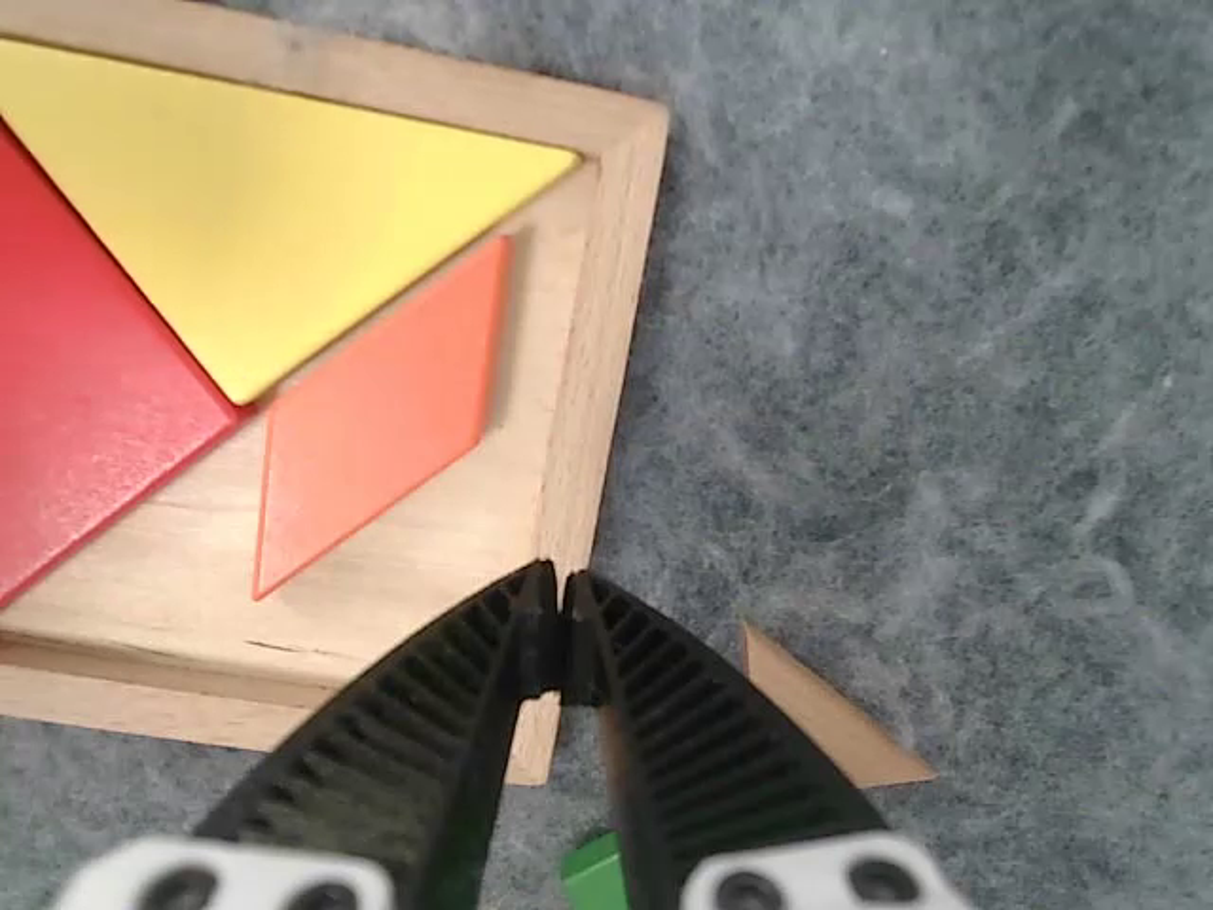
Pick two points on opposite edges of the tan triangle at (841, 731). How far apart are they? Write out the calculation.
Physical size: about 4.0 cm
Edges: (743, 648), (904, 784)
Size in pixels = sqrt((904 - 743)^2 + (784 - 648)^2) = 211 px
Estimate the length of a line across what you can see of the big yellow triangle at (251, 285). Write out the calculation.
Physical size: about 5.2 cm
Edges: (229, 397), (291, 93)
Size in pixels = sqrt((291 - 229)^2 + (397 - 93)^2) = 310 px
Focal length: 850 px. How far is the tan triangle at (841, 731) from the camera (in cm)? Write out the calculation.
Distance = focal length * physical size / size in pixels = 850 * 4.0 / 211 = 16.1 cm
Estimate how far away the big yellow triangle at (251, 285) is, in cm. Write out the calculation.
Distance = focal length * physical size / size in pixels = 850 * 5.2 / 310 = 14.3 cm
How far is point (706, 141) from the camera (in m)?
0.15
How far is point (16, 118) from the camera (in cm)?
14.0
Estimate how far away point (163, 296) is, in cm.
14.6
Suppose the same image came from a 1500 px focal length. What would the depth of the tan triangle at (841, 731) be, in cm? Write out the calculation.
Distance = focal length * physical size / size in pixels = 1500 * 4.0 / 211 = 28.4 cm
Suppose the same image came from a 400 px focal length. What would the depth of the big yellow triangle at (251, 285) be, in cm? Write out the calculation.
Distance = focal length * physical size / size in pixels = 400 * 5.2 / 310 = 6.7 cm
